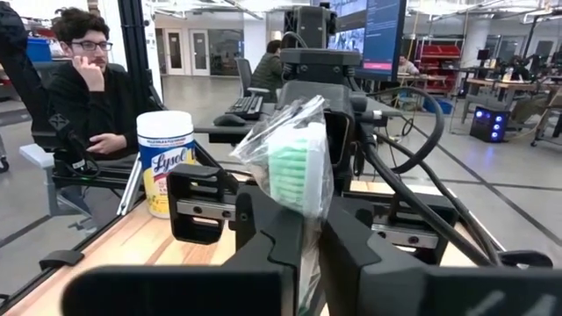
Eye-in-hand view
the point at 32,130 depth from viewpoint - 0.6 m
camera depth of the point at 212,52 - 4.9 m
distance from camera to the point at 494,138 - 4.1 m
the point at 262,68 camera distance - 3.2 m
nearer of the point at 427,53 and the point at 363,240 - the point at 363,240
